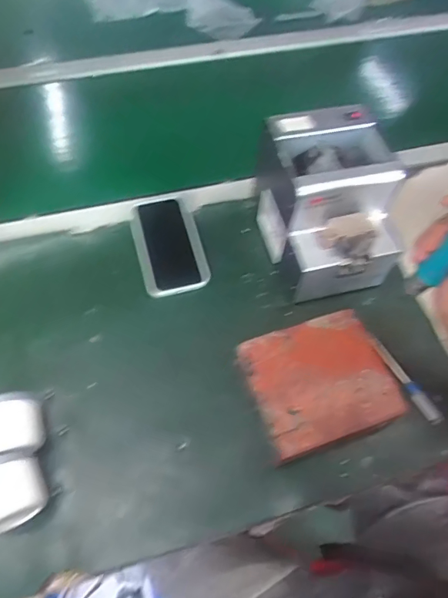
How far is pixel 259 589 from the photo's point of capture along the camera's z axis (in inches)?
22.06

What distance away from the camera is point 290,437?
45.9cm

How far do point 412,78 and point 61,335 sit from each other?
987mm

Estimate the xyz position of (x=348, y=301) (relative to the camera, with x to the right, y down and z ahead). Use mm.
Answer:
(163, 4, 596)

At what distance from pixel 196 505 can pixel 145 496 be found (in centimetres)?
5.3

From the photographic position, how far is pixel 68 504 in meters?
0.45

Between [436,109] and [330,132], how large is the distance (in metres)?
0.80

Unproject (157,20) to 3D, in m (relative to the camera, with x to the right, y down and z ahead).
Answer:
(-0.127, -0.531, 0.867)

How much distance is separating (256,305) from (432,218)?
400 millimetres

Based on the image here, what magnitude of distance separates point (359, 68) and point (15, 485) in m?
1.03

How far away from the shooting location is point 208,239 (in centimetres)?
61.7

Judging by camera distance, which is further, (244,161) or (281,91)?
(244,161)

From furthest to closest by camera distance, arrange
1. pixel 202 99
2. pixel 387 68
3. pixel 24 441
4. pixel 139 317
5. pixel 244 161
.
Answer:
pixel 244 161 > pixel 387 68 > pixel 202 99 > pixel 139 317 > pixel 24 441

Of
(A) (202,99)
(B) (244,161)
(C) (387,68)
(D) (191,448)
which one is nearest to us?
(D) (191,448)

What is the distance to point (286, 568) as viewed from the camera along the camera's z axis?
59.6 centimetres

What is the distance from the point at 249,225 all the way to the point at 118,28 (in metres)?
0.55

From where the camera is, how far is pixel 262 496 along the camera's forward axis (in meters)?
0.47

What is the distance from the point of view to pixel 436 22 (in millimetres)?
984

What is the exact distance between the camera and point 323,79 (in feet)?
3.26

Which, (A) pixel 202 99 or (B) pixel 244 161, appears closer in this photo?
(A) pixel 202 99

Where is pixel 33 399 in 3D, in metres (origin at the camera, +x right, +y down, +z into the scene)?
(-0.194, 0.102, 0.462)

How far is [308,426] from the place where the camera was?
0.46 metres

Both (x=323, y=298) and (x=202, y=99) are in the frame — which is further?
(x=202, y=99)
